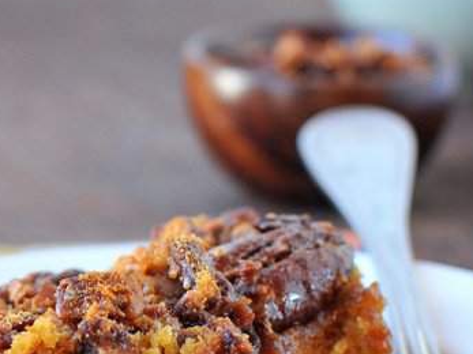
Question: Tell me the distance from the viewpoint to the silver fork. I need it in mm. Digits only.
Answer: 446

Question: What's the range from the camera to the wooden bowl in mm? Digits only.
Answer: 502

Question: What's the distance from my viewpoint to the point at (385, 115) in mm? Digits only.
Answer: 501

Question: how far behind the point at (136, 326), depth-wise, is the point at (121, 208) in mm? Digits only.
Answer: 161

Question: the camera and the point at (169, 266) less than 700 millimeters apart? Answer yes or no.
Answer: yes

